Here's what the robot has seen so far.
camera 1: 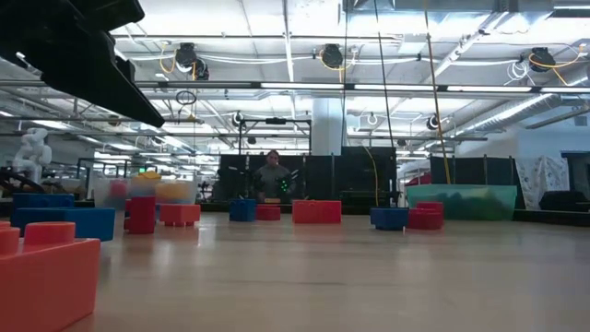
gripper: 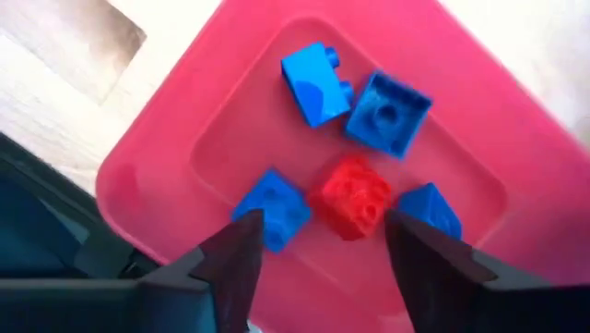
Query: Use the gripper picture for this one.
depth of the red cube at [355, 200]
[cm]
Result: 14.5 centimeters
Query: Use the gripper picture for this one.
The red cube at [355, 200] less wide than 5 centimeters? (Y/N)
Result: Y
